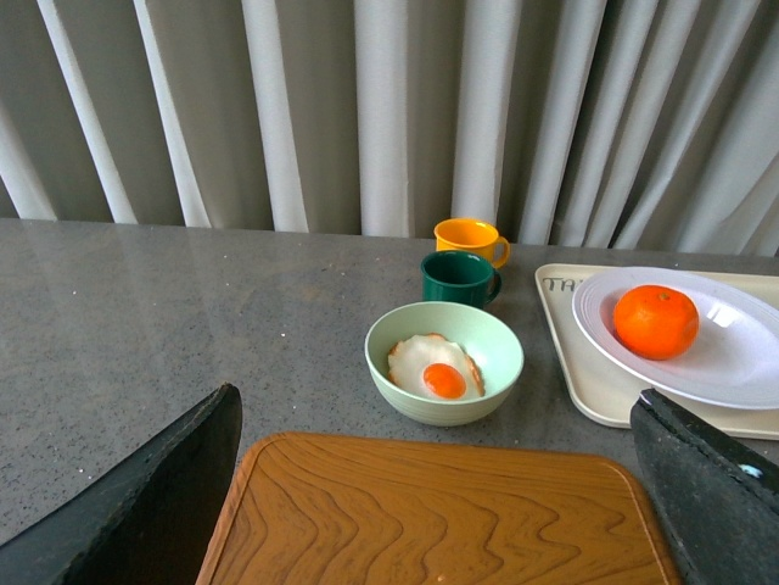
Query: What is the depth gap between the gripper fingertips and the pale green bowl seen at (488, 340), along the approach direction only?
Options: 15.8 cm | 28.4 cm
Result: 28.4 cm
Query: In this image, how far are the gripper's fingertips from the orange seen at (655, 317)?
Options: 41.5 cm | 25.9 cm
Result: 41.5 cm
Query: How far should you strafe to line up with the pale green bowl seen at (488, 340)?
Options: left 8.2 cm | right 8.2 cm
Result: right 8.2 cm
